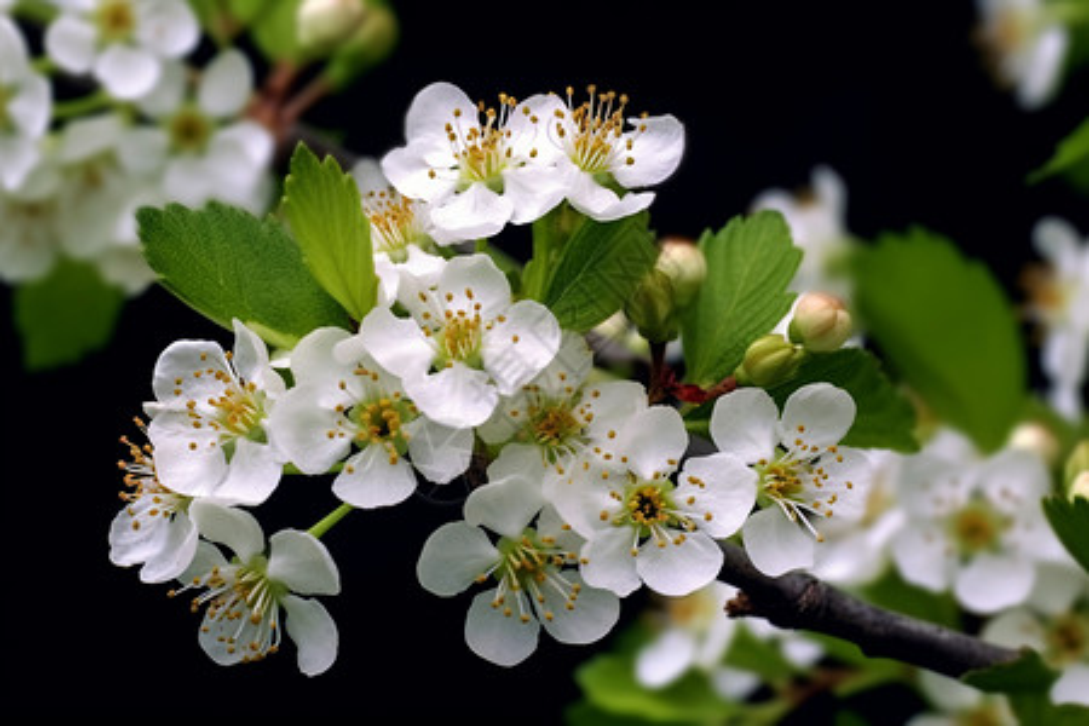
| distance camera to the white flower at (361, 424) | 204 mm. |
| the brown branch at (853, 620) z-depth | 222 mm. |
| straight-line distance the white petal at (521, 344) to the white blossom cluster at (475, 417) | 9 mm. |
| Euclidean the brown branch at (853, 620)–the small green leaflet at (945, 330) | 86 mm. |
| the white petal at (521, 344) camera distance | 204 mm. |
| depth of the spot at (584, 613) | 206 mm. |
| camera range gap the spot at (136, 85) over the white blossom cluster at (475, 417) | 99 mm. |
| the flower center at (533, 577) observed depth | 209 mm. |
